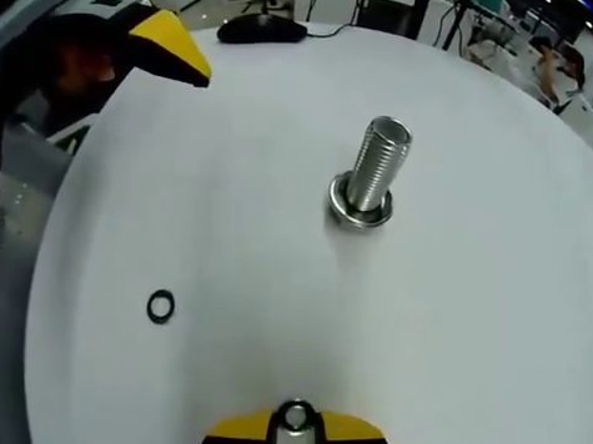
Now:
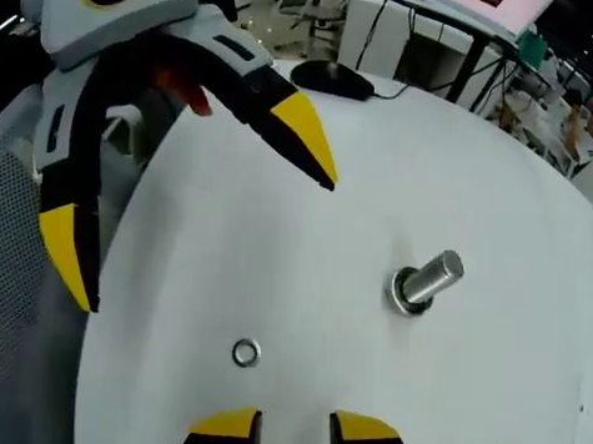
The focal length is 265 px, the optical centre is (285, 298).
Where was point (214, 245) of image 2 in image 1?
[131, 199]
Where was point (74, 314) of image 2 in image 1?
[19, 307]
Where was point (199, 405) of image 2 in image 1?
[122, 377]
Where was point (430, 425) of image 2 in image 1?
[424, 377]
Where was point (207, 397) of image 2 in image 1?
[129, 366]
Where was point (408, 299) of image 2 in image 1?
[358, 207]
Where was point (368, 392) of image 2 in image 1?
[325, 337]
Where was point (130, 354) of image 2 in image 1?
[60, 332]
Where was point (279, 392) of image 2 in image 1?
[204, 349]
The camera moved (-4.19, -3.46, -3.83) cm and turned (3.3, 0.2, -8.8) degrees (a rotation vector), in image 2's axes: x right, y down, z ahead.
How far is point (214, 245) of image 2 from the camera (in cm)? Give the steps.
Same point in image 1: (131, 199)
Lens distortion: too large to triangulate
Estimated depth ≈ 19.3 cm
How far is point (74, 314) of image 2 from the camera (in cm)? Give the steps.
Same point in image 1: (19, 307)
Lens distortion: too large to triangulate
Estimated depth ≈ 17.3 cm
